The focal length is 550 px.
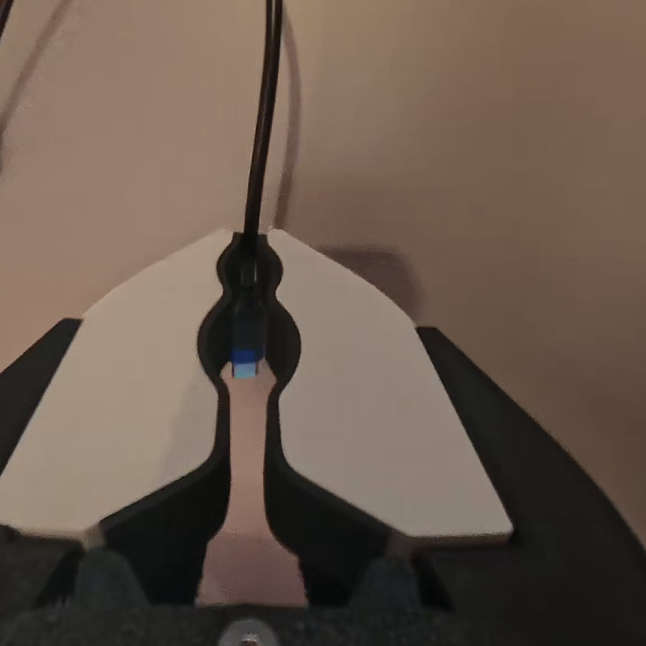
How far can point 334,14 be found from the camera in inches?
6.53

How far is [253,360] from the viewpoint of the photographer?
155 mm

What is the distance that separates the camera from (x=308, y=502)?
2.81 inches

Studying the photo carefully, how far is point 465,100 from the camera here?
0.18 meters

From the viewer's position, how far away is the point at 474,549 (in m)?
0.07

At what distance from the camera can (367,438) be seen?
0.08 meters

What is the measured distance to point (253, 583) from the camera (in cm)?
24.4

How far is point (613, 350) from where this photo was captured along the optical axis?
211mm

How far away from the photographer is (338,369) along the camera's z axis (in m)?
0.09
